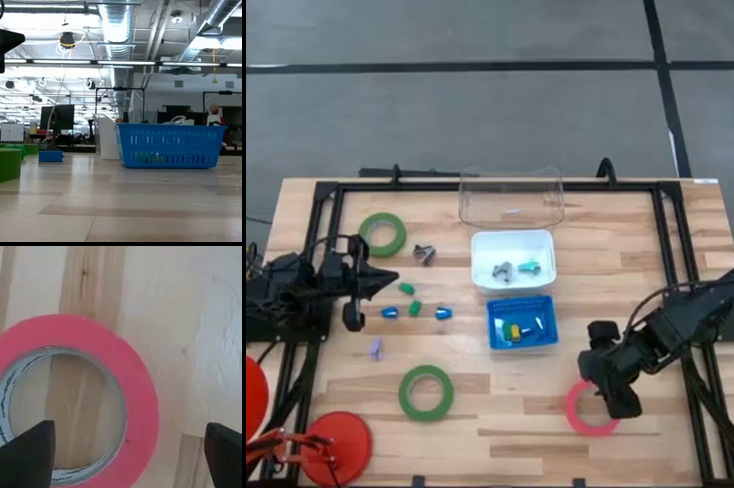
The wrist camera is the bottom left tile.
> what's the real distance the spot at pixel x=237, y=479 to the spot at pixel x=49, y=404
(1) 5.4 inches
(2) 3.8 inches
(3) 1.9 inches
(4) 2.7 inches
1
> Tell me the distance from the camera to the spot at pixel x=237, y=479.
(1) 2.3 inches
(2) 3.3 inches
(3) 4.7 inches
2
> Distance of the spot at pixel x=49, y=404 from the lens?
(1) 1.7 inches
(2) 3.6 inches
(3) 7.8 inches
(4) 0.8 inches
3
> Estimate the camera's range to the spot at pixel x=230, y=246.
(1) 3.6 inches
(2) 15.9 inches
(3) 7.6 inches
3
